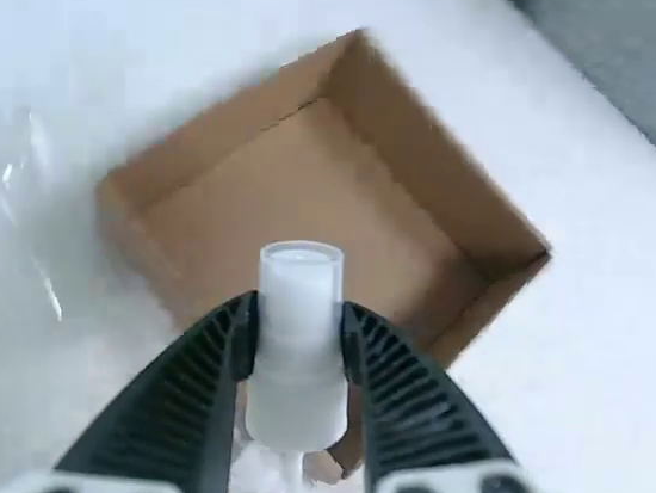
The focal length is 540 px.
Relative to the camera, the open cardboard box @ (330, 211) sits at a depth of 36.0 cm.
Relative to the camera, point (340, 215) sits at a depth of 36.1 cm.
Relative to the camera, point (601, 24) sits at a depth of 46.8 cm.
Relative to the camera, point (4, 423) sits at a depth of 25.1 cm.
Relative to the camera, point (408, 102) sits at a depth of 36.1 cm.
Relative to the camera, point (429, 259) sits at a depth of 36.7 cm.
